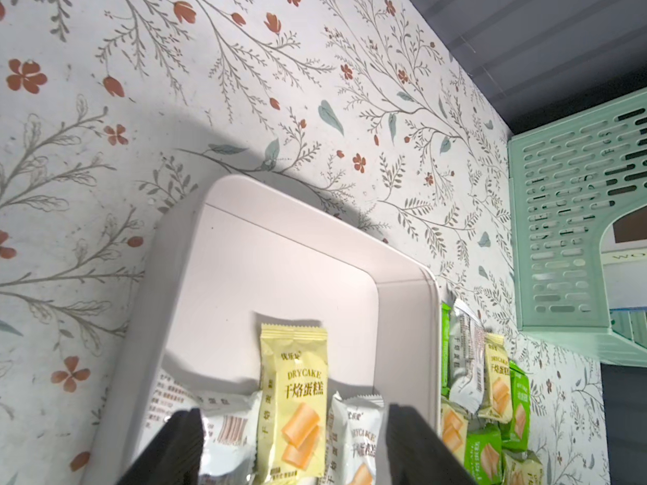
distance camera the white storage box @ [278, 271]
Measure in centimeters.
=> 23 cm
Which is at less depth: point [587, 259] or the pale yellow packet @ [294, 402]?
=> the pale yellow packet @ [294, 402]
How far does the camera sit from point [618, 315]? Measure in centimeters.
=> 46 cm
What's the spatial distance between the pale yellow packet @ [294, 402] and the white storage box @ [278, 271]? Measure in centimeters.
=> 8 cm
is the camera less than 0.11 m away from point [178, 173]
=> no
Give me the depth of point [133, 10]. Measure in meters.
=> 0.19 m
